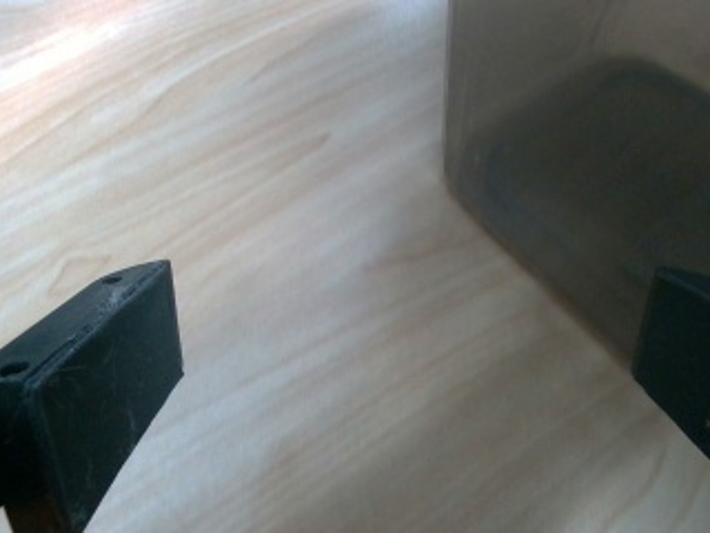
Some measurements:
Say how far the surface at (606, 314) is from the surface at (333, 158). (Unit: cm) Estimated: 11.0 cm.
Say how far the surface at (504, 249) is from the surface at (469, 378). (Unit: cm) Estimated: 4.8 cm.
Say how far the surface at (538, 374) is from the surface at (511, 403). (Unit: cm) Estimated: 1.3 cm.
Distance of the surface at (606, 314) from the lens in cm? About 14.7 cm from the camera.
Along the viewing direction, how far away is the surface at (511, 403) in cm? Around 13.9 cm.
